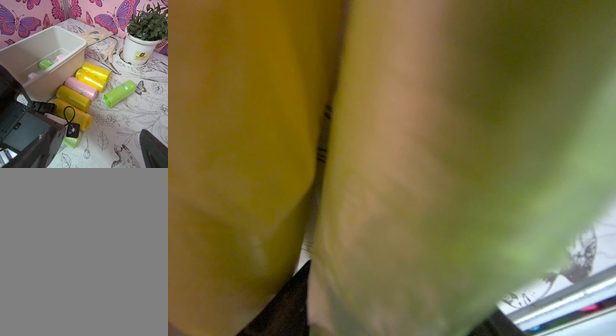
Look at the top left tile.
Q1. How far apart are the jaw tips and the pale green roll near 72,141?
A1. 0.218 metres

